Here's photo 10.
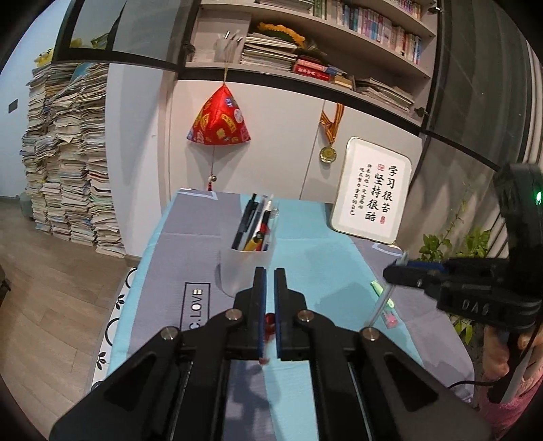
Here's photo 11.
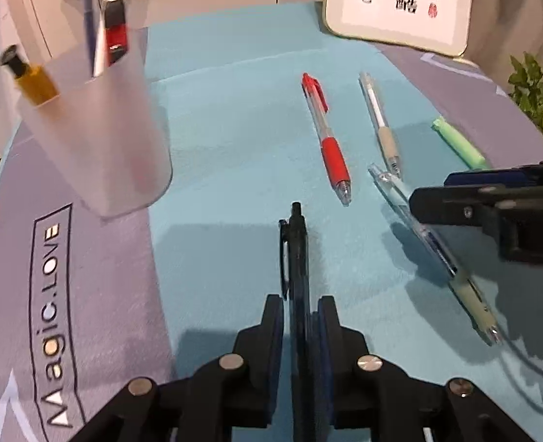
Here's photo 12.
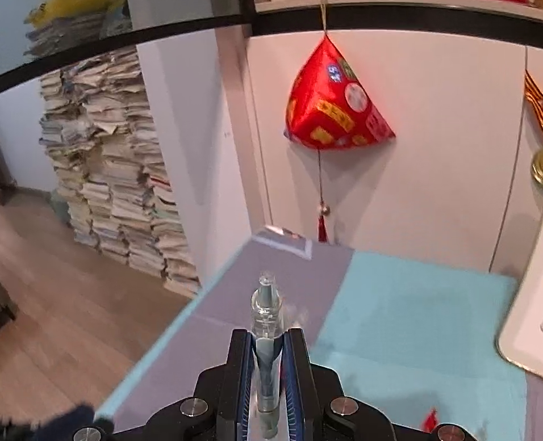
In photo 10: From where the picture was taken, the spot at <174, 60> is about 47 centimetres away.
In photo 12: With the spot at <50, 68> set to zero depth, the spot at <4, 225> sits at 175 centimetres.
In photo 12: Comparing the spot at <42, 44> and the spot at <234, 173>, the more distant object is the spot at <234, 173>.
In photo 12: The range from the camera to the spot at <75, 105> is 110 centimetres.
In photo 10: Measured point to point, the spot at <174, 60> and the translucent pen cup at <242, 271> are 69 centimetres apart.
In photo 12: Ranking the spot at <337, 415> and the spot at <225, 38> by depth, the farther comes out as the spot at <225, 38>.
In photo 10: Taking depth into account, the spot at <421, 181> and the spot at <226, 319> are 111 centimetres apart.
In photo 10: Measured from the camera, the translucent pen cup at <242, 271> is 26 centimetres away.
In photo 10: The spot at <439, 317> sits 29 centimetres from the camera.
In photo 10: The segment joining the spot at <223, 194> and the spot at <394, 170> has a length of 46 centimetres.
